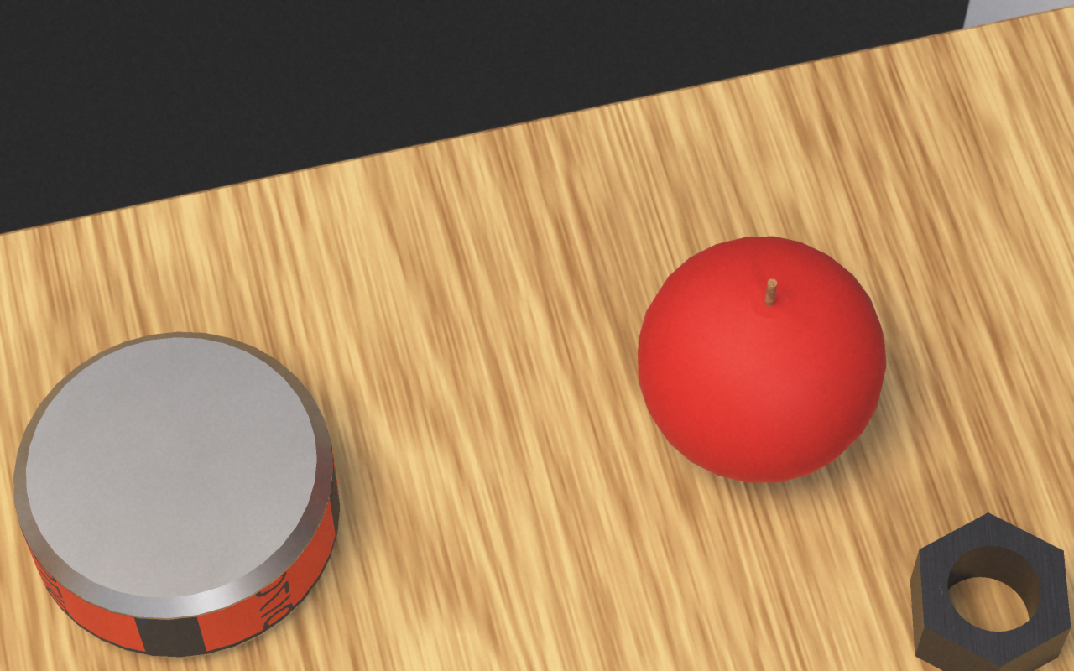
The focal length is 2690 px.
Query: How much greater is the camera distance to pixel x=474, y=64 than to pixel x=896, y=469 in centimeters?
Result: 46.5 centimetres.
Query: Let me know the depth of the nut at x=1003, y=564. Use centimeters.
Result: 72.4 centimetres.
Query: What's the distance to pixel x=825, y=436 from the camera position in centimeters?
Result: 71.0 centimetres.
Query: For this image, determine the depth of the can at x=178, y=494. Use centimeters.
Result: 70.8 centimetres.
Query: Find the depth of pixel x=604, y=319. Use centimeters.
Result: 77.4 centimetres.
